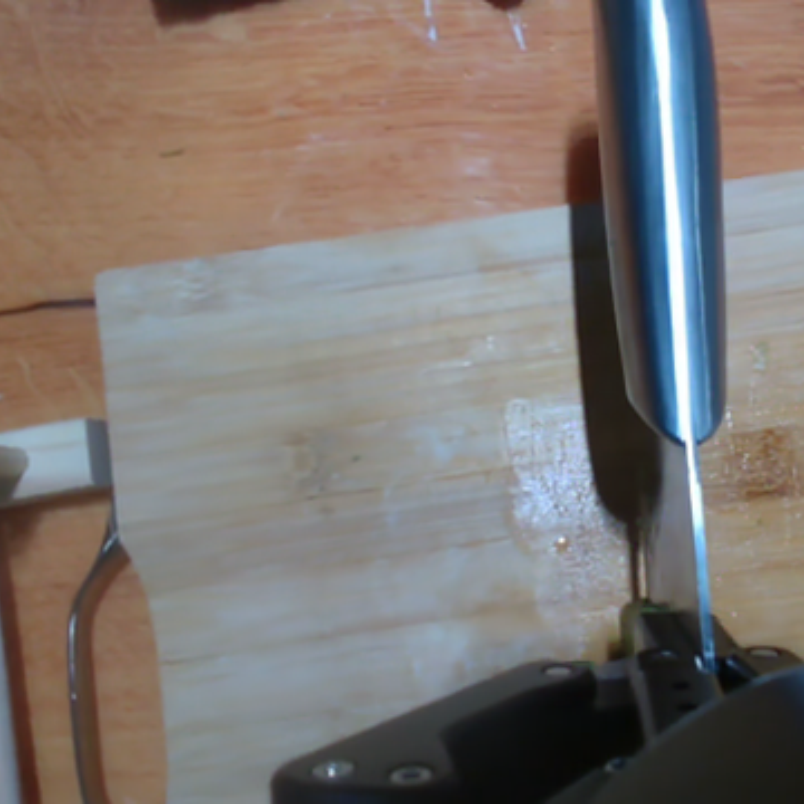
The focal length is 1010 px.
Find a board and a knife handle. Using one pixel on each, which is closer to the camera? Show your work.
Board: pixel (380, 434), depth ≈ 28.1 cm
Knife handle: pixel (653, 32), depth ≈ 18.9 cm
Comparison: 18.9 < 28.1
Closer to the camera: knife handle
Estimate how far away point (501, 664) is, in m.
0.27
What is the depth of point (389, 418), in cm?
28.2
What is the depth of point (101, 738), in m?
0.29
